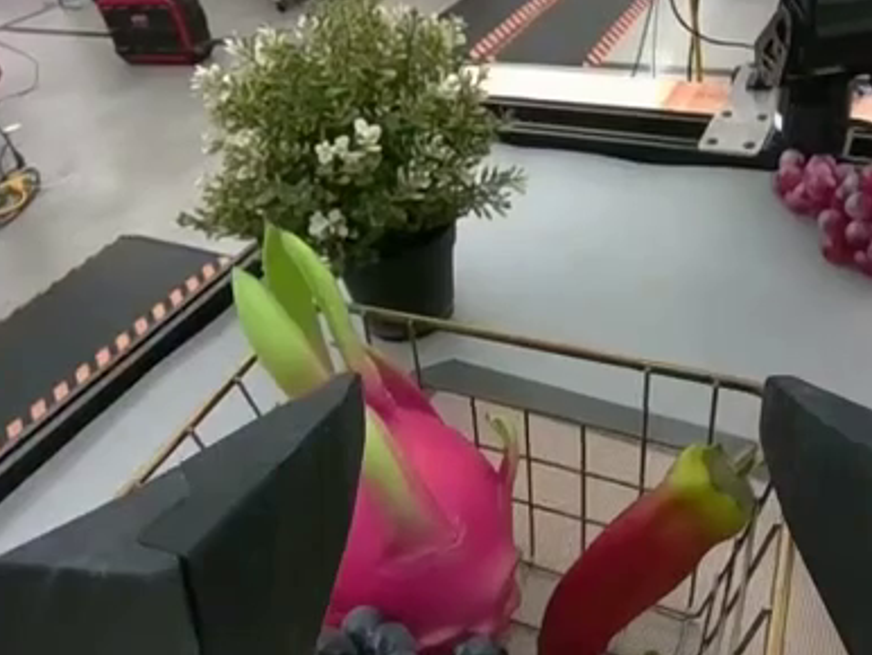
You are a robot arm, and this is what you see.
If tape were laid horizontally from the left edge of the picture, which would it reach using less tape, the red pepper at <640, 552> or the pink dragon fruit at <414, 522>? the pink dragon fruit
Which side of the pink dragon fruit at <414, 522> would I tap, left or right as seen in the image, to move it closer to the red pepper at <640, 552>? left
